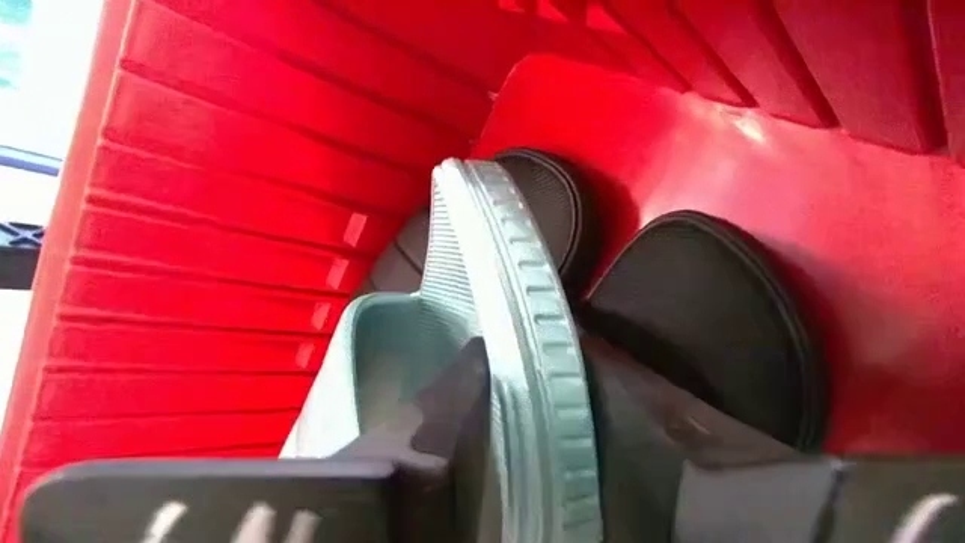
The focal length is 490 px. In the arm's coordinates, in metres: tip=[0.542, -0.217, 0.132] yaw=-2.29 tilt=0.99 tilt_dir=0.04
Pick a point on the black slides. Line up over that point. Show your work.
Black slides: pixel (709, 332)
Where the gripper would land: (704, 378)
Gap right in the picture ≈ 0.003 m
Gap up in the picture ≈ 0.015 m
Picture right, in the arm's axes = (cos(yaw), sin(yaw)) = (cos(-2.29), sin(-2.29)) = (-0.659, -0.752)
Picture up, in the arm's axes = (-sin(yaw), cos(yaw)) = (0.752, -0.659)
Move = gap right × picture right + gap up × picture up = 0.003 × (-0.659, -0.752) + 0.015 × (0.752, -0.659) = (0.009, -0.012) m
New position = tip + move = (0.542, -0.217) + (0.009, -0.012) = (0.551, -0.229) m
Length of the move = √(0.009² + (-0.012)²) = 0.015 m
Lined up before moving (within 0.02 m)? 0.015 < 0.02, so yes
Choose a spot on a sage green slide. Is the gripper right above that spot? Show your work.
Sage green slide: pixel (498, 302)
Where the gripper would land: (704, 378)
Gap right in the picture ≈ 0.004 m
Gap up in the picture ≈ 0.009 m
Picture right, in the arm's axes = (cos(yaw), sin(yaw)) = (cos(-2.29), sin(-2.29)) = (-0.659, -0.752)
Picture up, in the arm's axes = (-sin(yaw), cos(yaw)) = (0.752, -0.659)
Move = gap right × picture right + gap up × picture up = 0.004 × (-0.659, -0.752) + 0.009 × (0.752, -0.659) = (0.004, -0.009) m
New position = tip + move = (0.542, -0.217) + (0.004, -0.009) = (0.546, -0.226) m
Length of the move = √(0.004² + (-0.009)²) = 0.010 m
Lined up (within 0.02 m)? 0.010 < 0.02, so yes
